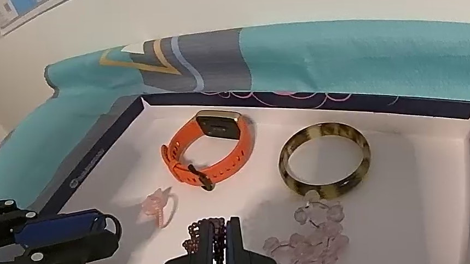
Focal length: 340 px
(1) How wide does the hand have to open to take the watch @ (215, 123)? [m] A rough figure will do.
Solution: 0.07
(2) depth from camera for the watch @ (215, 123)
[m] A rough figure will do.
Solution: 0.27
